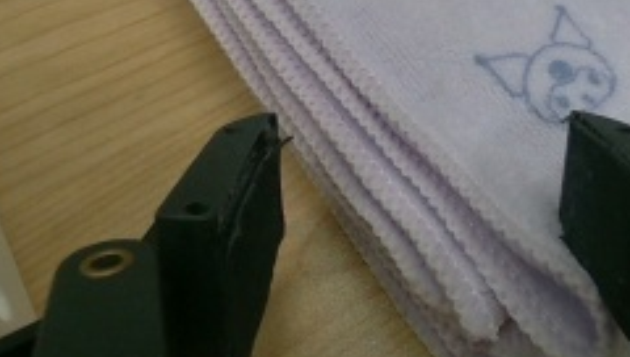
Input: What's the depth to the spot at (397, 140)? Answer in inches.
Output: Around 4 inches
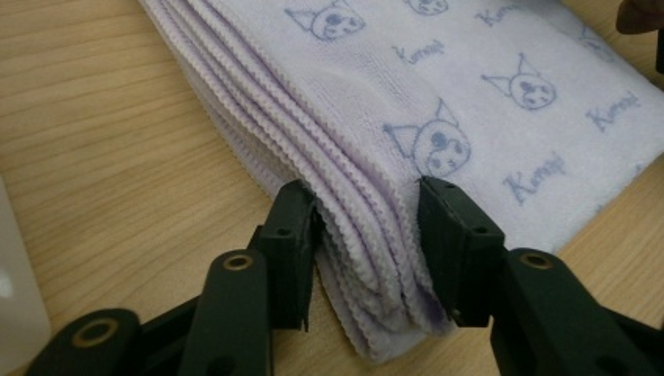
Input: What's the depth to the towel located at (470, 77)? Answer in inches.
Output: Around 5 inches
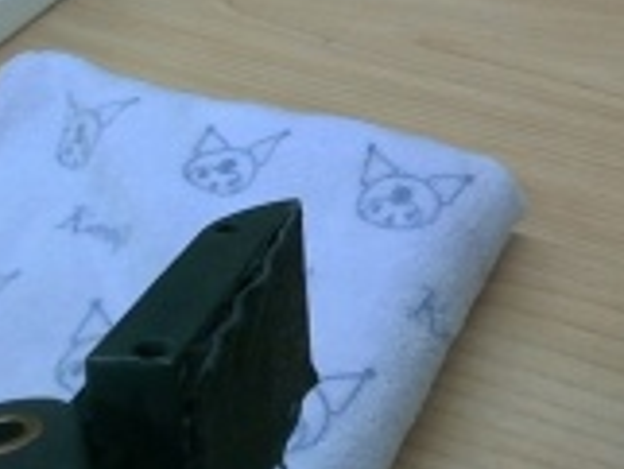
Input: What's the depth to the spot at (215, 141)? Answer in inches.
Output: Around 10 inches
